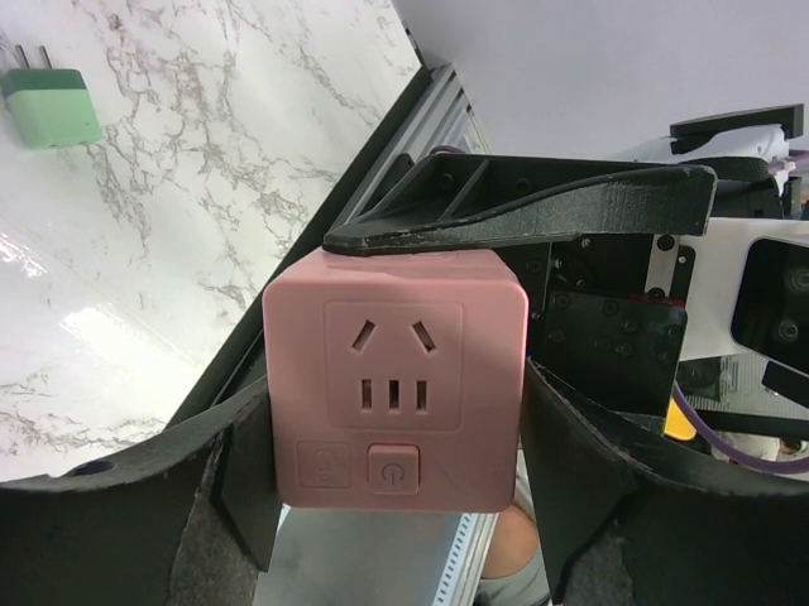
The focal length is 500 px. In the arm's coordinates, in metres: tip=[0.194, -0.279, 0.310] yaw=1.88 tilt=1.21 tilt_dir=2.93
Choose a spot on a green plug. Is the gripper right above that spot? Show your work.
Green plug: pixel (48, 100)
Spot straight below the gripper: (57, 351)
Error right in the image: about -0.020 m
Error up in the image: about 0.159 m
Image right, in the arm's axes = (cos(yaw), sin(yaw)) = (cos(1.88), sin(1.88)) = (-0.304, 0.953)
Image up, in the arm's axes = (-sin(yaw), cos(yaw)) = (-0.953, -0.304)
Move = error right * image right + error up * image up = -0.020 * (-0.304, 0.953) + 0.159 * (-0.953, -0.304) = (-0.145, -0.067) m
Goal = tip + move = (0.194, -0.279) + (-0.145, -0.067) = (0.049, -0.346) m
Distance to move = sqrt((-0.145)^2 + (-0.067)^2) = 0.160 m
Lined up (within 0.02 m)? 0.160 >= 0.02, so no
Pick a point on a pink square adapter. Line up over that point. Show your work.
Pink square adapter: pixel (397, 352)
Spot straight below the gripper: (57, 351)
Error right in the image: about -0.034 m, after correcting for the viewing angle (in raw pixels, the point is right of the landing spot)
Error up in the image: about 0.006 m
Image right, in the arm's axes = (cos(yaw), sin(yaw)) = (cos(1.88), sin(1.88)) = (-0.304, 0.953)
Image up, in the arm's axes = (-sin(yaw), cos(yaw)) = (-0.953, -0.304)
Move = error right * image right + error up * image up = -0.034 * (-0.304, 0.953) + 0.006 * (-0.953, -0.304) = (0.005, -0.034) m
Goal = tip + move = (0.194, -0.279) + (0.005, -0.034) = (0.199, -0.313) m
Distance to move = sqrt(0.005^2 + (-0.034)^2) = 0.034 m
Lined up already (within 0.02 m)? 0.034 >= 0.02, so no
